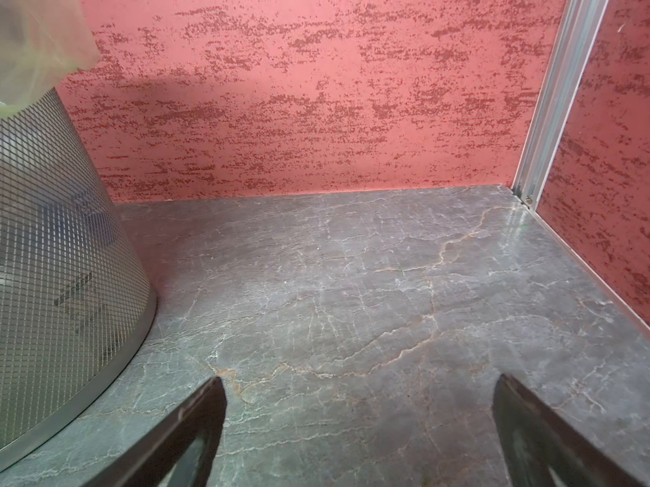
### distance camera the translucent bag seen at (31, 37)
(in cm) No need to be exact.
15 cm

### Could you tell me the side and height adjustment to line the gripper up with the translucent bag seen at (31, 37), in cm? No need to be exact.
left by 17 cm, then up by 11 cm

